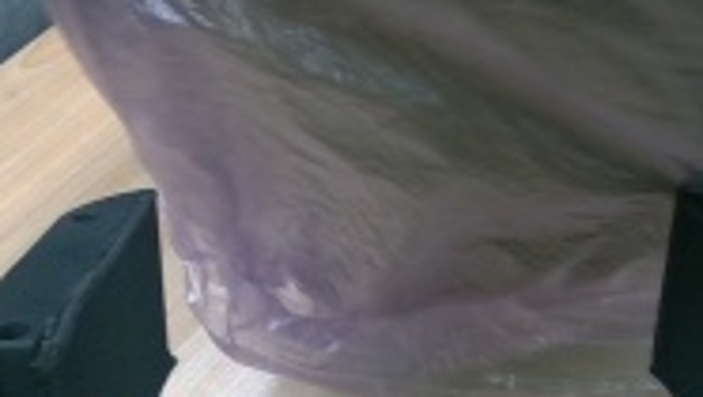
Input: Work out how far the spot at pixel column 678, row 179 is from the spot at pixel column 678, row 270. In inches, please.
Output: 0.4 inches
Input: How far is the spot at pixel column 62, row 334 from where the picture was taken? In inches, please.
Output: 3.0 inches
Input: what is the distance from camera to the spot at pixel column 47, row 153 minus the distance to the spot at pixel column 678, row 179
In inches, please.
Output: 9.9 inches
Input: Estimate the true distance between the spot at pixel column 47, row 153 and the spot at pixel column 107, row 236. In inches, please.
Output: 10.8 inches
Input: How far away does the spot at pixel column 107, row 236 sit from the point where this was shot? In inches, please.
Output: 3.7 inches
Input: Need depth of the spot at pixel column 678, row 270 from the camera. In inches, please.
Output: 3.9 inches
